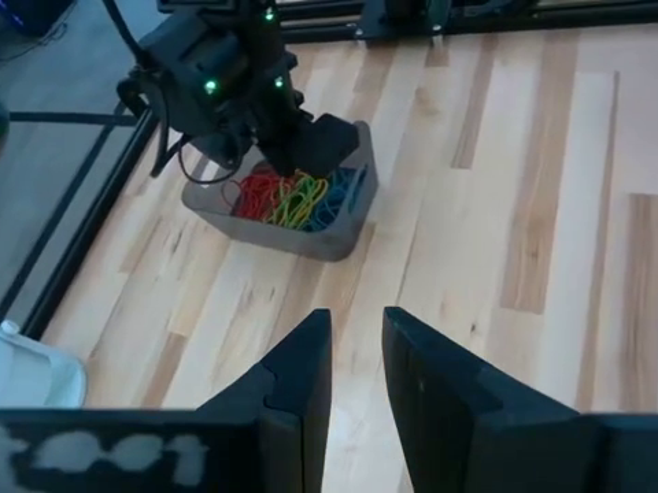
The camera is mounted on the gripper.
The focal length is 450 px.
**At what distance from the camera does pixel <325, 91> appear in inches? Just the number.**
24.6

**At what distance from the camera does pixel <195, 159> appear in inches? Just the number.**
25.3

**At what distance from the camera does pixel <459, 397> appear in inches? Just the number.**
2.5

**At what distance from the camera does pixel <243, 43> appear in inches? Just the number.**
13.2

**At what distance from the camera does pixel <87, 70> appear in inches? Just the number.**
105.0

**At what distance from the camera does pixel <462, 395> appear in inches? Just the number.**
2.5

**How far apart are pixel <87, 70> and pixel <195, 159> in real space, point to point in inches? Just the number.**
101.5

**Could you estimate how far pixel <39, 67> is from the camera in inches? Just the number.**
113.4

